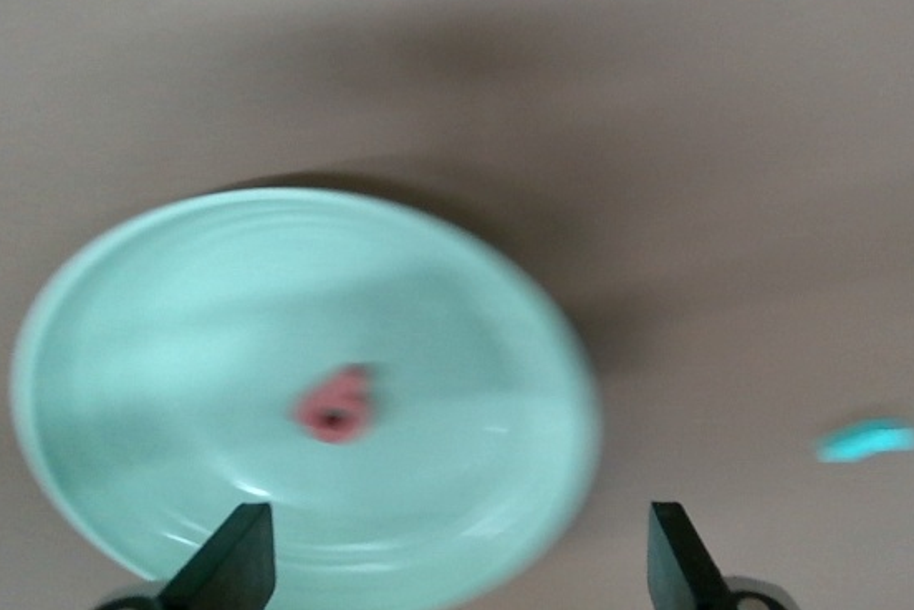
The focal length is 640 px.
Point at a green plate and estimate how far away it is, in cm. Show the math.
Pixel: (176, 345)
Endpoints: (32, 309), (584, 497)
Size in the image = sqrt((584 - 32)^2 + (497 - 309)^2) = 583 px
Real size ≈ 22.0 cm
Distance from the camera = focal length * real size / size in the image = 640 * 22.0 / 583 = 24.2 cm
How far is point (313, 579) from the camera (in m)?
0.278
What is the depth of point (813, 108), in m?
0.212
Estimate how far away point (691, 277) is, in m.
0.237
